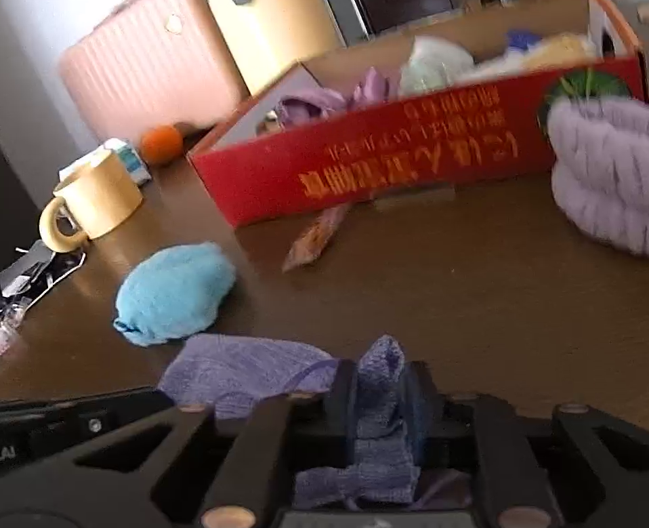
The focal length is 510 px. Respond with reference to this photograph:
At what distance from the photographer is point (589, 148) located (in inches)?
8.07

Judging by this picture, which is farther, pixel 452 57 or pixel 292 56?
pixel 292 56

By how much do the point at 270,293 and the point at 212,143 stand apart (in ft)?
0.521

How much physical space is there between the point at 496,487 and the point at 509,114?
252mm

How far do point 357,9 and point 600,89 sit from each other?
4.933 metres

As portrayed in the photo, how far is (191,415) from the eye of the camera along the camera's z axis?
0.093 m

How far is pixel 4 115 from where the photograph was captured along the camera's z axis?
11.965 feet

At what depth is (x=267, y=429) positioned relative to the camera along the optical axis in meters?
0.088

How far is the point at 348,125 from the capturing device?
315 mm

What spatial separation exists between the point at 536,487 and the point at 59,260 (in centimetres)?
61.8

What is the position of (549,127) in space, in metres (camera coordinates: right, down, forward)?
(0.119, -0.073, 0.243)

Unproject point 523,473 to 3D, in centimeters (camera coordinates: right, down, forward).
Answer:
(3.0, 3.3, 7.0)

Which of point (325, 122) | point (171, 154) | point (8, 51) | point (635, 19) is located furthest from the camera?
point (8, 51)

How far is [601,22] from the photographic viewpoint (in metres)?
0.340

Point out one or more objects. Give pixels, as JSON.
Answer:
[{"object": "pouch", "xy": [379, 395]}]

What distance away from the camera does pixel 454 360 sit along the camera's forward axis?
21.1 cm

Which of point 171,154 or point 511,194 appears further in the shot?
point 171,154

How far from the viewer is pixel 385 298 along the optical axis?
0.264 meters
